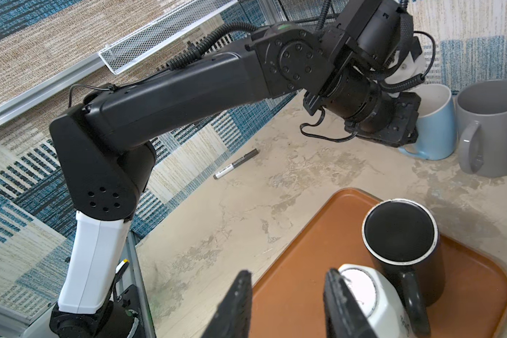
To get the light blue mug at (434, 145) out of the picture by the shortest sideways route, do I slide it right or left?
[1] left
[2] right

2

A curtain is lowered over the photo from its top edge. Which of the light blue mug at (434, 145) or the white mug at (373, 291) gets covered first?
[1] the white mug
[2] the light blue mug

2

To approach the white mug at (373, 291), should a gripper at the image's centre head left or right in the picture?
[1] right
[2] left

1

